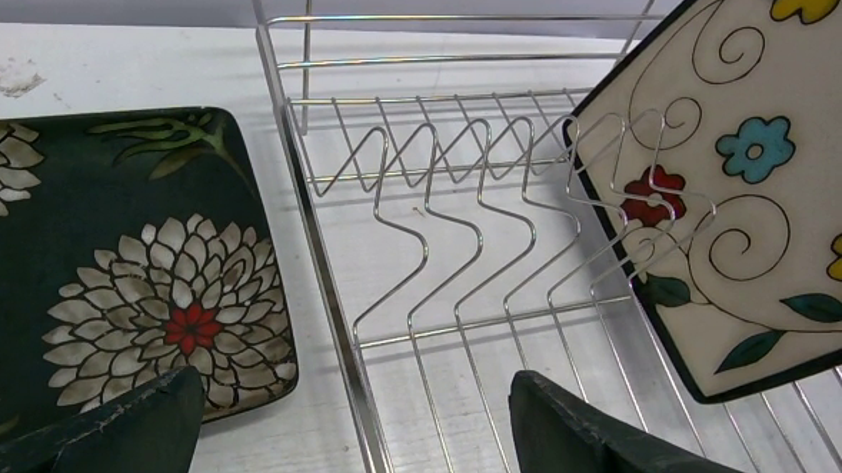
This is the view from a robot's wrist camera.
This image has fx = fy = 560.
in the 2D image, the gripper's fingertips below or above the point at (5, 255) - Below
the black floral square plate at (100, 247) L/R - Left
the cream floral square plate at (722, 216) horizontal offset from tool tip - 19.8 cm right
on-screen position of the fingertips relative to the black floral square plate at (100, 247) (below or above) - Below
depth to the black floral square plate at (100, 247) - 30.8 cm
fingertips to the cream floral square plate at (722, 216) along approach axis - 16.0 cm
